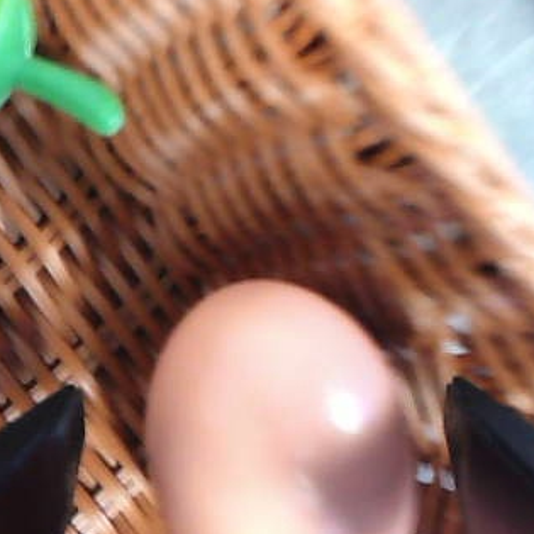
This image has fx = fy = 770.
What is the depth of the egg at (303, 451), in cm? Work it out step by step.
Real span ~ 4.4 cm
Opposite edges: (146, 451), (417, 451)
Span in the image = 417 - 146 = 271 px
Depth = focal length * real span / span in the image = 770 * 4.4 / 271 = 12.5 cm
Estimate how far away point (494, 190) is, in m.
0.112
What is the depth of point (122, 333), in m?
0.144
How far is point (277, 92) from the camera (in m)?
0.115
